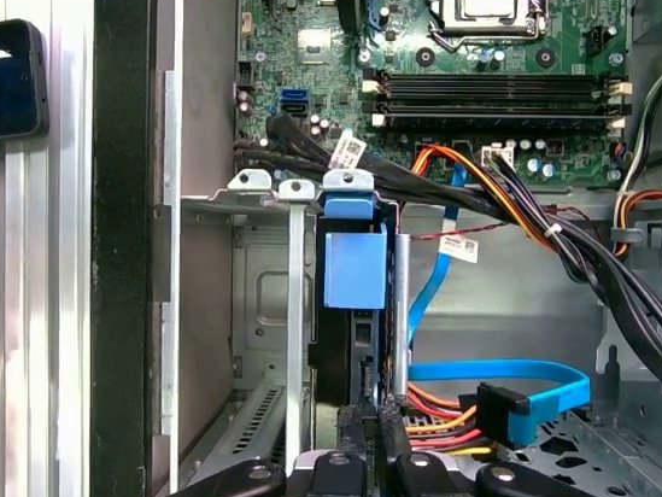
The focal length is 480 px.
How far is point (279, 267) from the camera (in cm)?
32.1
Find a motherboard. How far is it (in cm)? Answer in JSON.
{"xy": [476, 50], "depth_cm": 29.9}
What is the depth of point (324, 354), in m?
0.170
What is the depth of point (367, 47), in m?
0.302
